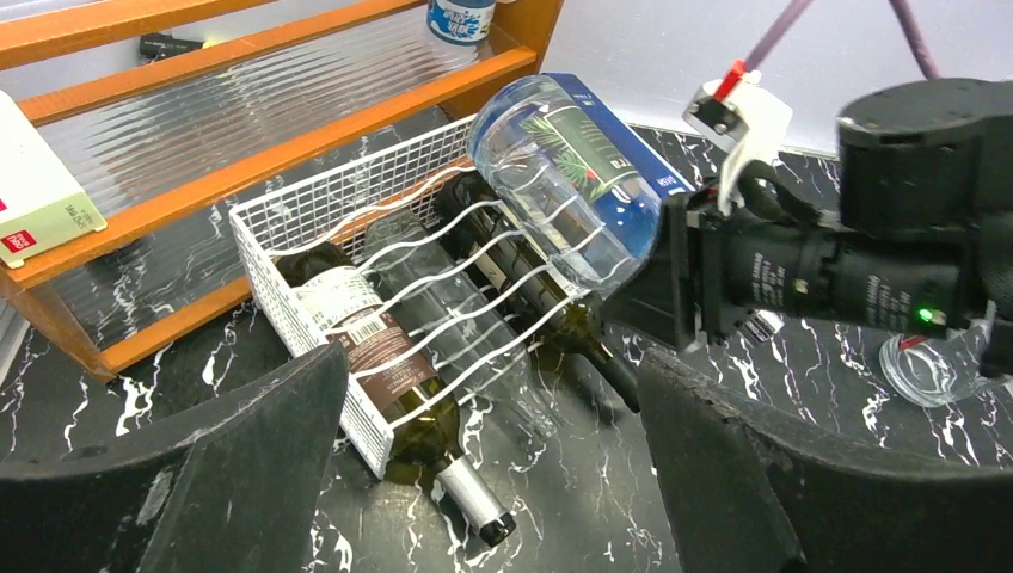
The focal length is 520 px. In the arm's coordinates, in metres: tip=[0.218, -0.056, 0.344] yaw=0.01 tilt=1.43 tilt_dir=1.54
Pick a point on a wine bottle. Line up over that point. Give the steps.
Wine bottle: at (560, 168)
Going straight down, the gripper lands at: (396, 518)
Gap right in the image ~ 0.081 m
Gap up in the image ~ 0.212 m
Image right, in the arm's axes = (cos(yaw), sin(yaw)) = (cos(0.01), sin(0.01)) = (1.000, 0.010)
Image up, in the arm's axes = (-sin(yaw), cos(yaw)) = (-0.010, 1.000)
Move = gap right * image right + gap up * image up = 0.081 * (1.000, 0.010) + 0.212 * (-0.010, 1.000) = (0.079, 0.213) m
Goal = tip + move = (0.218, -0.056) + (0.079, 0.213) = (0.297, 0.157) m
Length of the move = sqrt(0.079**2 + 0.213**2) = 0.227 m
Already lined up (within 0.02 m)? 0.227 >= 0.02, so no
